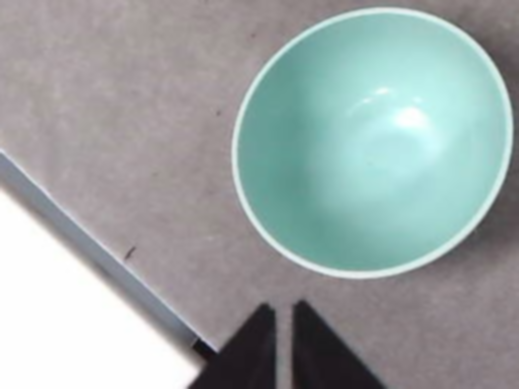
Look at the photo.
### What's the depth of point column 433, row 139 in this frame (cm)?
approx. 32.2 cm

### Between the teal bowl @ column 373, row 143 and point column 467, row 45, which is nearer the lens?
point column 467, row 45

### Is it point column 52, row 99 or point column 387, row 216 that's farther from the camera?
point column 52, row 99

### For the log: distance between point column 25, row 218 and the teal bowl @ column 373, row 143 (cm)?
approx. 21.0 cm

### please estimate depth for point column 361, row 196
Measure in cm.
approx. 32.8 cm

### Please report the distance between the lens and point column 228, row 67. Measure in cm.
approx. 37.9 cm

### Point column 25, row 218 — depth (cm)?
approx. 40.2 cm

